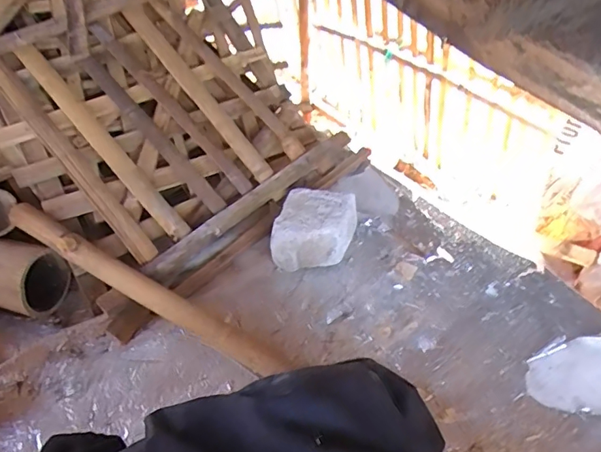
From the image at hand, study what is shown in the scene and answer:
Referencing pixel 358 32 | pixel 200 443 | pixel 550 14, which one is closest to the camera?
pixel 200 443

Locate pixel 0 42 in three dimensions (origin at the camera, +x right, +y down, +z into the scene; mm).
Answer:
(-485, -297, 827)

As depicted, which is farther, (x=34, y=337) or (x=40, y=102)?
(x=40, y=102)

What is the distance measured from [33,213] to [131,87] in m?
0.297

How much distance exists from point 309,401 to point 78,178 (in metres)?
0.565

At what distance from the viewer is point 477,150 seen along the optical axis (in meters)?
1.795

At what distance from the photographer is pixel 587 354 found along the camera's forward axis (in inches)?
26.13

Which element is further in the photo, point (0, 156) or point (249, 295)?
point (0, 156)

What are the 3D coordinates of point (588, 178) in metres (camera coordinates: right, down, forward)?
(0.718, -0.117, 1.228)

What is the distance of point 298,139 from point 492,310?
484 mm

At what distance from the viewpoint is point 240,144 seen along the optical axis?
2.949ft

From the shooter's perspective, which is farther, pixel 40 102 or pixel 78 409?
pixel 40 102

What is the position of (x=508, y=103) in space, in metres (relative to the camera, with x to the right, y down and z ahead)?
(0.657, -0.385, 1.563)

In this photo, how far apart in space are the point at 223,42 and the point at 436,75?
84.1 cm

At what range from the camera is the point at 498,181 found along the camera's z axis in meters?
1.765

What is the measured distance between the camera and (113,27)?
92.1cm

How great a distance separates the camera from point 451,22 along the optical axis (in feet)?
4.710

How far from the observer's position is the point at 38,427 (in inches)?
25.67

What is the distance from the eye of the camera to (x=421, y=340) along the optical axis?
705mm

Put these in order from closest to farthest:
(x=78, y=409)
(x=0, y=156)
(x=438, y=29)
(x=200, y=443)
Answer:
(x=200, y=443) < (x=78, y=409) < (x=0, y=156) < (x=438, y=29)

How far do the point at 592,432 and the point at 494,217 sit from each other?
1157 mm

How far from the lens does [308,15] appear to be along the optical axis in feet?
7.333

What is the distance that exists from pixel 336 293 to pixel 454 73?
1187 mm
